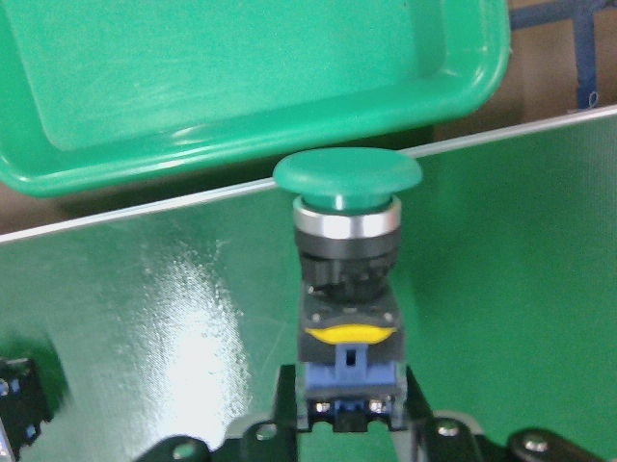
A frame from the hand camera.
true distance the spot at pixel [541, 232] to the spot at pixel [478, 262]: 0.03m.
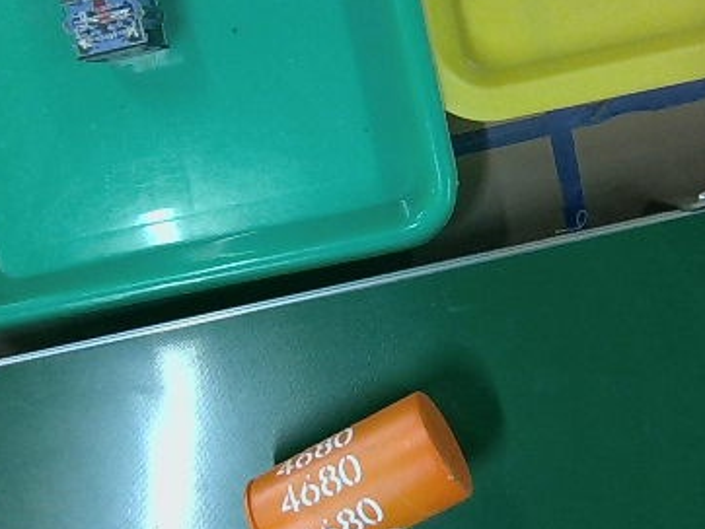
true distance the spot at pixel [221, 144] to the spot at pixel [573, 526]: 0.23m.
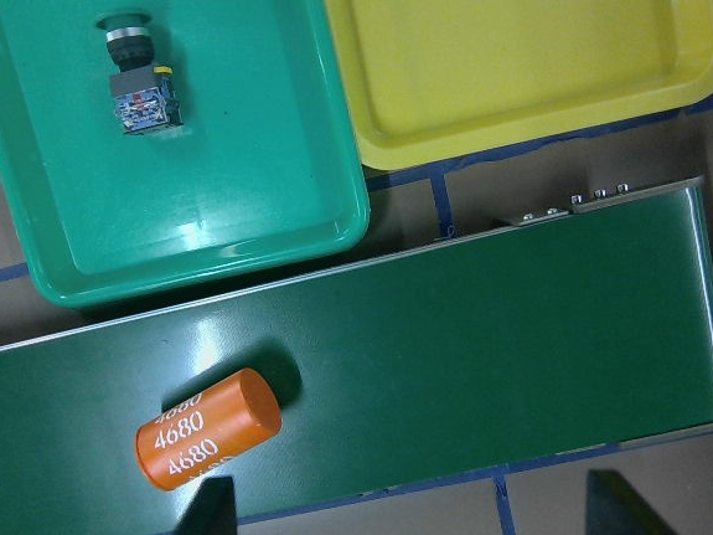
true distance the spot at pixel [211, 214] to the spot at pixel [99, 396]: 0.15m.
